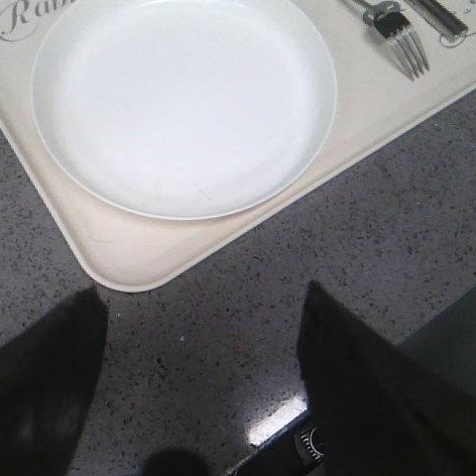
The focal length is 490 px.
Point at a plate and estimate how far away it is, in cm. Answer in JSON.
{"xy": [183, 109], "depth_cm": 31.0}
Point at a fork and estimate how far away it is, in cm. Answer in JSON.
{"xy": [384, 15], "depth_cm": 32.8}
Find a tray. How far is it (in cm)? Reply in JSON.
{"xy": [130, 253], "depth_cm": 27.5}
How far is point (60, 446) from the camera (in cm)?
9.3
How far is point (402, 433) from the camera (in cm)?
7.3
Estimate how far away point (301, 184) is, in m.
0.293
